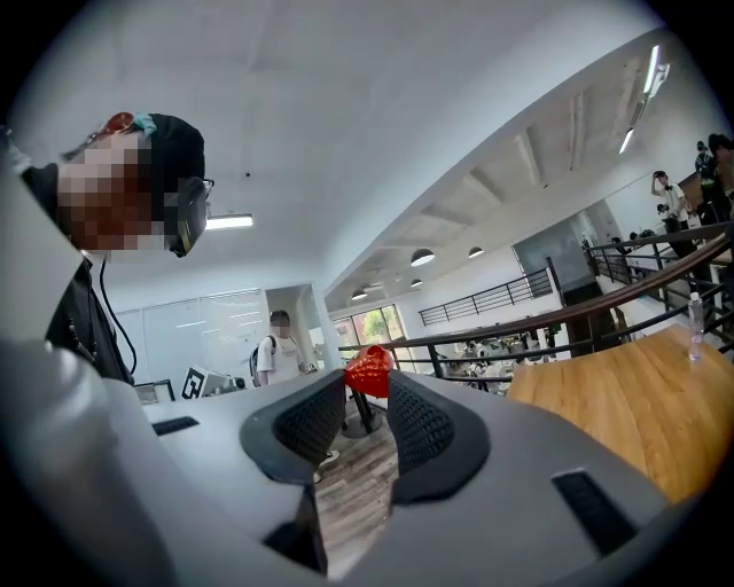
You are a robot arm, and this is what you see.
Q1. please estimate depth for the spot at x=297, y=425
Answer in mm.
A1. Around 68 millimeters.

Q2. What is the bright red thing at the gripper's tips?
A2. It looks like a toy strawberry.

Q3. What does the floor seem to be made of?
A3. It seems to be made of wood or wood-look planks.

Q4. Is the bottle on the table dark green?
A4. No, it's clear.

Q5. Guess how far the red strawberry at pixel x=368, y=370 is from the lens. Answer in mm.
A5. Around 106 millimeters.

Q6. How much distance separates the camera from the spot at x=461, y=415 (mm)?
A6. Around 61 millimeters.

